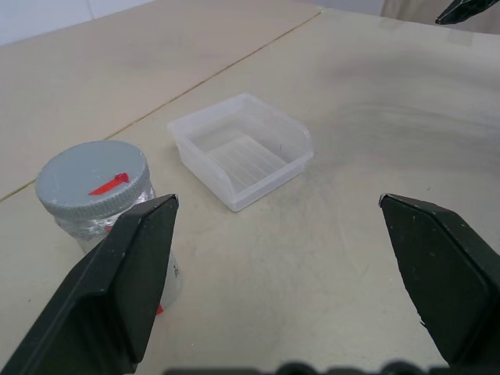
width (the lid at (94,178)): 1.8 in
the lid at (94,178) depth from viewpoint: 5.4 in
